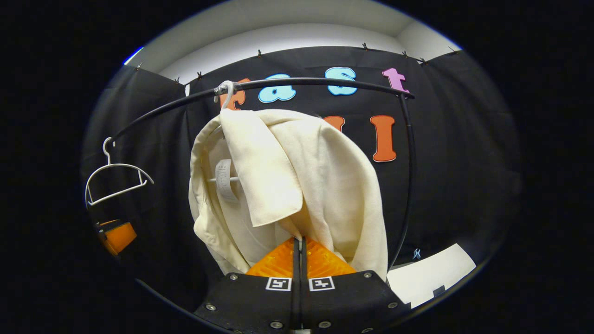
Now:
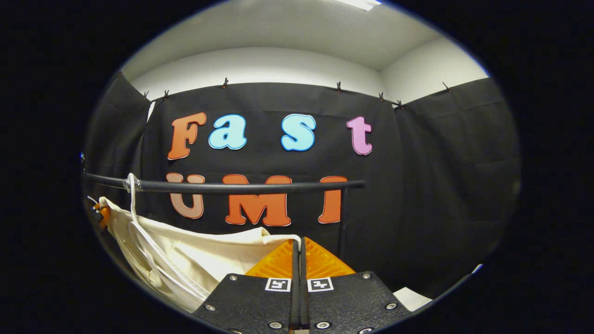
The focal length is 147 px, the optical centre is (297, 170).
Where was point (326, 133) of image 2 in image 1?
[366, 81]
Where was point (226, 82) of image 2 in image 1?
[260, 53]
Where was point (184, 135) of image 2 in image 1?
[232, 99]
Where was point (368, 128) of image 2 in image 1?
[402, 77]
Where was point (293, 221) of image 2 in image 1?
hidden
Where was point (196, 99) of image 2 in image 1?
[234, 71]
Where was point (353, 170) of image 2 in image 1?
[397, 111]
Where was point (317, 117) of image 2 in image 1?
[354, 68]
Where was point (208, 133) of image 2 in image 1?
[256, 93]
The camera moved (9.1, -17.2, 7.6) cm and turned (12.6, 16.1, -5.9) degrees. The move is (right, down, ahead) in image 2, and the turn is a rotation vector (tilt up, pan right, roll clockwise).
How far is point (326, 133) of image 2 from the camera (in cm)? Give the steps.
Match in image 1: (366, 81)
Lens distortion: too large to triangulate
Depth by eye: about 82.5 cm
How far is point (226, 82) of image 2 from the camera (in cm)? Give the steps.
Match in image 1: (260, 53)
Lens distortion: too large to triangulate
Depth by eye: about 79.0 cm
